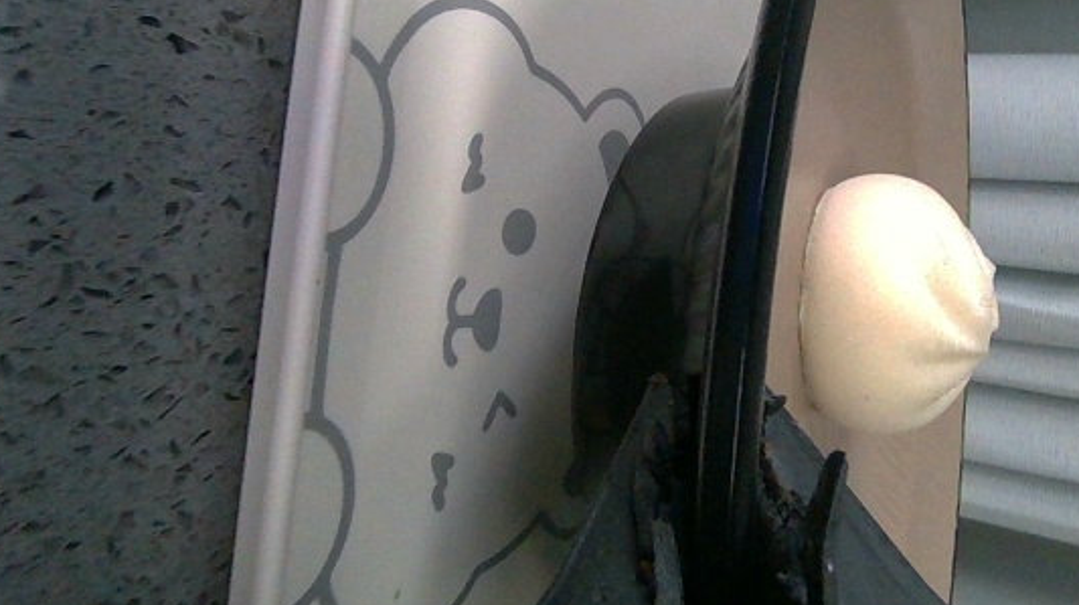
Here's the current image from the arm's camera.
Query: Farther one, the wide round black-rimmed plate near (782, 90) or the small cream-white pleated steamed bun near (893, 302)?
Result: The small cream-white pleated steamed bun
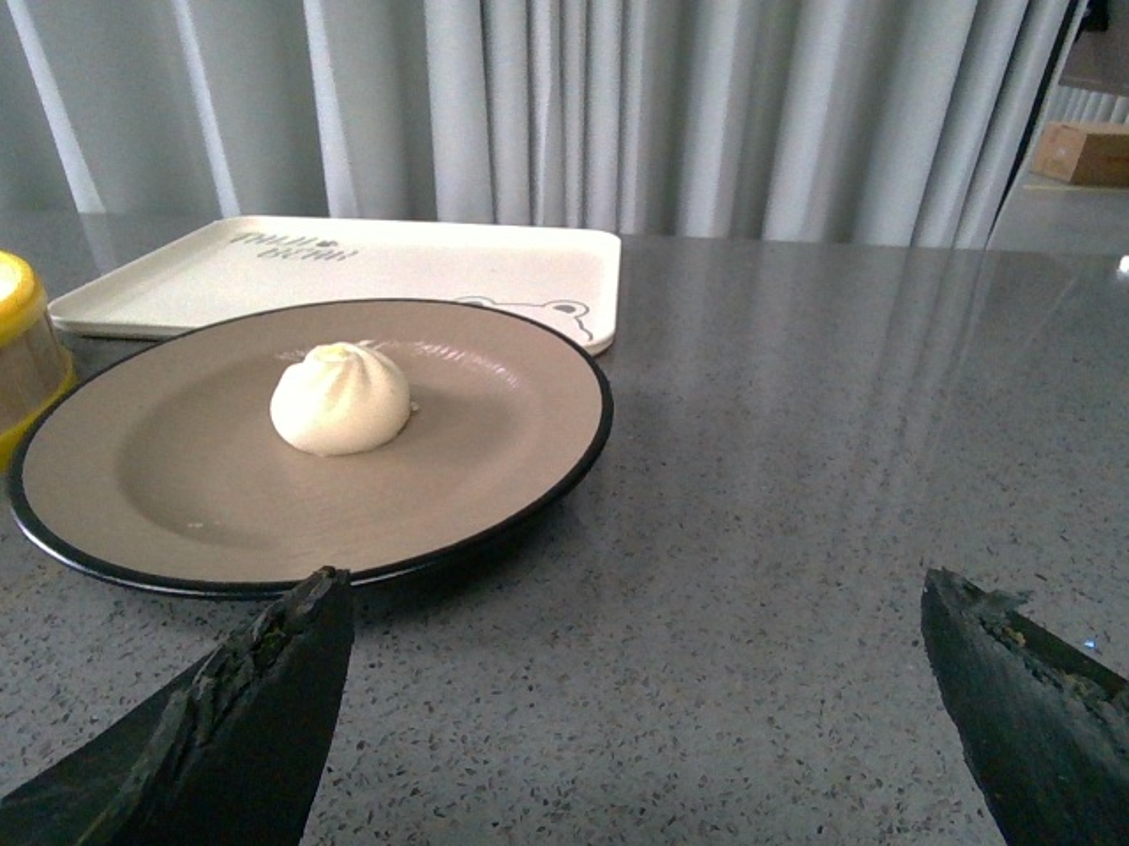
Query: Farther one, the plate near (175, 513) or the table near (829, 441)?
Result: The table
